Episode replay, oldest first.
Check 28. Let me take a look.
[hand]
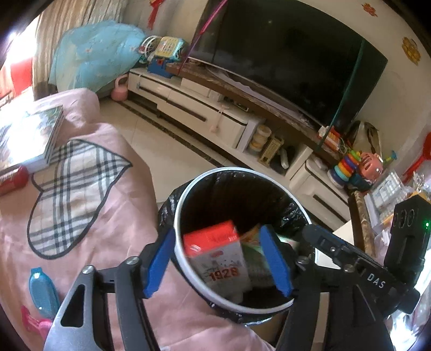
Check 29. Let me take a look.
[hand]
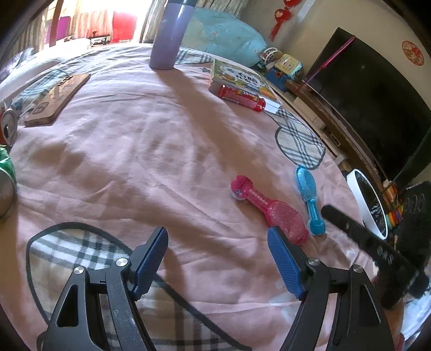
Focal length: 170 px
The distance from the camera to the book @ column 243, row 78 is 13.0 inches.
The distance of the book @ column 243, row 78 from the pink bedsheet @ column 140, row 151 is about 12.0 inches.
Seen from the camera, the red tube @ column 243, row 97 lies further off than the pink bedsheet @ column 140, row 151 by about 4.8 inches.
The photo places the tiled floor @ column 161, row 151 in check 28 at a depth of 34.8 inches.
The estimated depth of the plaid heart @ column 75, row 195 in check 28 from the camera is 5.3 inches.
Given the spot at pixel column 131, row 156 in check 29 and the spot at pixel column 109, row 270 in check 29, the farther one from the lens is the spot at pixel column 131, row 156 in check 29.
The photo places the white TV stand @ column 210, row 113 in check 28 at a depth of 33.5 inches.
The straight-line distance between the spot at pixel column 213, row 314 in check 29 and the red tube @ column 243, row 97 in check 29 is 12.7 inches.
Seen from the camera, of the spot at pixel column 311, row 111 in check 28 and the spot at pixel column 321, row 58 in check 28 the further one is the spot at pixel column 311, row 111 in check 28.
